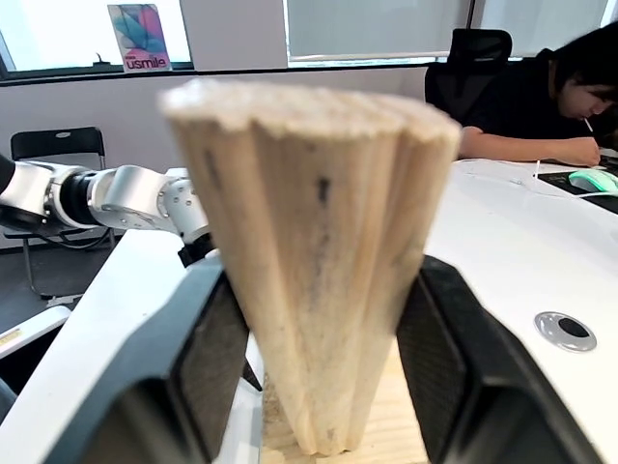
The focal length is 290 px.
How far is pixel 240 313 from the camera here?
0.074m

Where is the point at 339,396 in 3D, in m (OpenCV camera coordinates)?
(0.009, 0.051, 0.100)

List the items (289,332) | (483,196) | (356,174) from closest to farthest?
(356,174) → (289,332) → (483,196)

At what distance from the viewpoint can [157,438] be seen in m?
0.057

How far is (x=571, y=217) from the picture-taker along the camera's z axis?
0.557 metres

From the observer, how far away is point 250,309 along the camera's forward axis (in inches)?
2.83

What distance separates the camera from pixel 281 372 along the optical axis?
0.292 feet

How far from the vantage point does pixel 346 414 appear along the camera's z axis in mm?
110

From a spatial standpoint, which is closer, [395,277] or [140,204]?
[395,277]

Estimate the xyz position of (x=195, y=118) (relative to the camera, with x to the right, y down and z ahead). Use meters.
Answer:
(-0.021, -0.023, 0.052)

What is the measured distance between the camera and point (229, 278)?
68mm

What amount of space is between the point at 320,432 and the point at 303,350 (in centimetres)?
6.1

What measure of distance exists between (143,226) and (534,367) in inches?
13.57

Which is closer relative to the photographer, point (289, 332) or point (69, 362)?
point (289, 332)

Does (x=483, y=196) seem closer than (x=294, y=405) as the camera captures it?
No

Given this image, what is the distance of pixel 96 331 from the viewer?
0.342 m

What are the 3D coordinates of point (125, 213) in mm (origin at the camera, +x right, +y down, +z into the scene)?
(-187, -33, 293)

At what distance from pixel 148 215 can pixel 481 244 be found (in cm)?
48.2

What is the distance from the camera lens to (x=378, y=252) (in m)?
0.063

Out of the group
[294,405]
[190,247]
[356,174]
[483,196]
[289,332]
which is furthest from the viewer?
[483,196]

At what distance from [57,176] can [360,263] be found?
39.2 cm

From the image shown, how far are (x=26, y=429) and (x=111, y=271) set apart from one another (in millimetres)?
231

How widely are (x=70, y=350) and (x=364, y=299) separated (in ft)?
1.275
